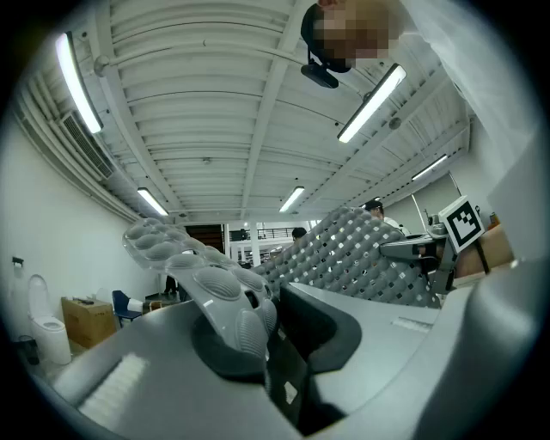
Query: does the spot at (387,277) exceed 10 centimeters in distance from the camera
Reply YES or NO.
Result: YES
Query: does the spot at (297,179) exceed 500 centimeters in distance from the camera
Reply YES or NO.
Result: NO
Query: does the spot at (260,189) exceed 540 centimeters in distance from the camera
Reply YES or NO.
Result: NO
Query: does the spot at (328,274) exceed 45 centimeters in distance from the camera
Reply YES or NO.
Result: NO
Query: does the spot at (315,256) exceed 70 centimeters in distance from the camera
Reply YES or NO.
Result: NO
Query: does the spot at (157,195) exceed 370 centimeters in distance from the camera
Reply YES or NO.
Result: NO
